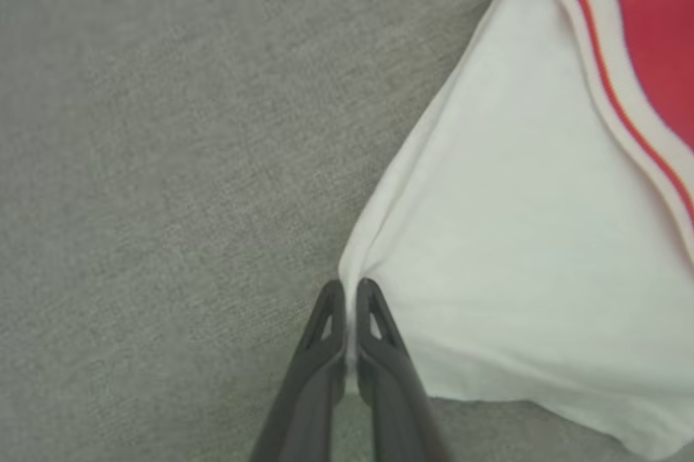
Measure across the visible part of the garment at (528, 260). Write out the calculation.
Real span ~ 13.0 cm
Edges: (428, 108), (658, 457)
Span in pixels = sqrt((658 - 428)**2 + (457 - 108)**2) = 418 px
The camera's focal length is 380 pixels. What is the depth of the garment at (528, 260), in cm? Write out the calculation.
Depth = focal length * real span / span in pixels = 380 * 13.0 / 418 = 11.8 cm
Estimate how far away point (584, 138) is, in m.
0.12
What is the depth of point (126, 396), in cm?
13.6
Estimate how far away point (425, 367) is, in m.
0.12
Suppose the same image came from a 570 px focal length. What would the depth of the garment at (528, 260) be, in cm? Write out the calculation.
Depth = focal length * real span / span in pixels = 570 * 13.0 / 418 = 17.7 cm
